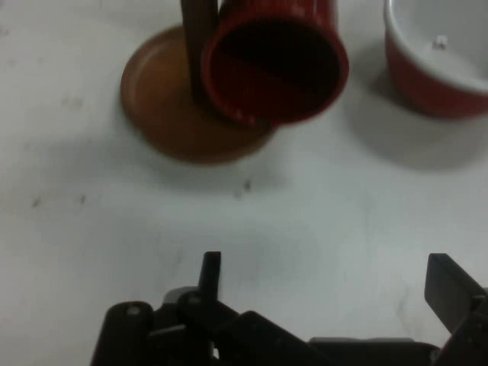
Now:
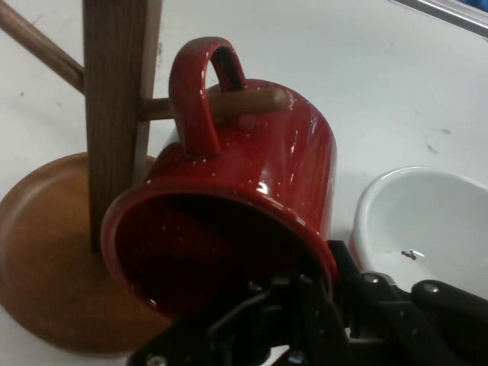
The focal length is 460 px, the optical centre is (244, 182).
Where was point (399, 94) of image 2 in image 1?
out of view
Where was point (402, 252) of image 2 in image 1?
[433, 43]
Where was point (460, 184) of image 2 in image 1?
out of view
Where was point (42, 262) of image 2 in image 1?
[165, 108]
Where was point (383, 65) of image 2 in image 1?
out of view
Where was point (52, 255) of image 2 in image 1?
[170, 103]
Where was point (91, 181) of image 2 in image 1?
[187, 28]
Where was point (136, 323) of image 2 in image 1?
[241, 133]
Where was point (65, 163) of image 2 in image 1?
[154, 40]
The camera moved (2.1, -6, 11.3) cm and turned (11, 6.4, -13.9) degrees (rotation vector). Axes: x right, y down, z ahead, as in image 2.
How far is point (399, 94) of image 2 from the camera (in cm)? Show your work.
Same point in image 1: out of view, so can't triangulate
Depth: about 53.6 cm
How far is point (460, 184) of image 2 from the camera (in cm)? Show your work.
Same point in image 1: out of view, so can't triangulate
Depth: about 35.9 cm
